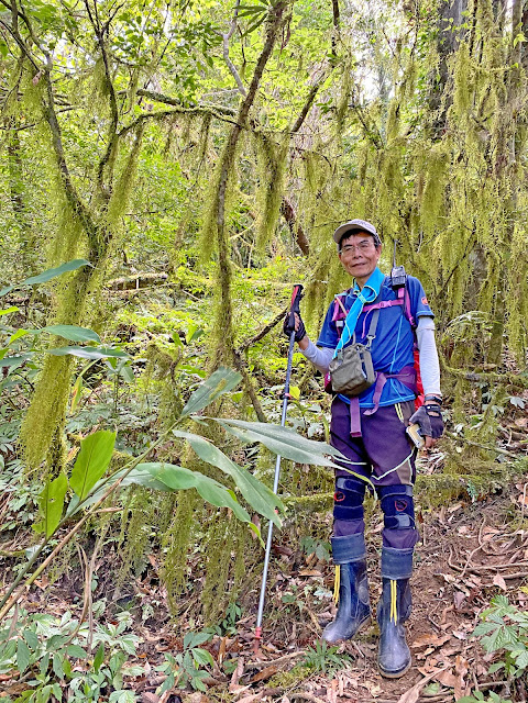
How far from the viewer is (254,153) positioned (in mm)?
2826

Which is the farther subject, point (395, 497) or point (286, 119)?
point (286, 119)

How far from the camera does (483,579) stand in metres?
2.65

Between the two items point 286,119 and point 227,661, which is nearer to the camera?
point 227,661

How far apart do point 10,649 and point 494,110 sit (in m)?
4.91

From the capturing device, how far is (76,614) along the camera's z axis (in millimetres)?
2893

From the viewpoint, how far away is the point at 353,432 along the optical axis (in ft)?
8.13

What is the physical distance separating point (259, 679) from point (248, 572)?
701mm

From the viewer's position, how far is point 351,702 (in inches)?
80.4

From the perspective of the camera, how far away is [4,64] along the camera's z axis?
9.49ft

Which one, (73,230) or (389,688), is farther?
(73,230)

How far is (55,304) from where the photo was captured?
9.44 feet

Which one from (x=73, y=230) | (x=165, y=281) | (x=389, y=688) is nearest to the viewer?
(x=389, y=688)

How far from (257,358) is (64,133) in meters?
2.66

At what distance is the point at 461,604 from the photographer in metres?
2.53

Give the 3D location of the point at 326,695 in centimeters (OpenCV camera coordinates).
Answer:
(29, 160, 210)

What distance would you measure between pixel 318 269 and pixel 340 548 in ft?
7.36

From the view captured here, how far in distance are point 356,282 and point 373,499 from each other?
152 cm

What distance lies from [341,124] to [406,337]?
222 cm

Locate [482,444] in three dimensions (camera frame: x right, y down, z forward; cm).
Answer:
(170, 72, 353)

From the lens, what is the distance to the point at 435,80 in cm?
554

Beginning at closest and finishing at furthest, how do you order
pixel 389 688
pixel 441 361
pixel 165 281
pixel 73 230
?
1. pixel 389 688
2. pixel 73 230
3. pixel 441 361
4. pixel 165 281

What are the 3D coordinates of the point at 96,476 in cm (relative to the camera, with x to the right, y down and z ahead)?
(-29, 22, 78)
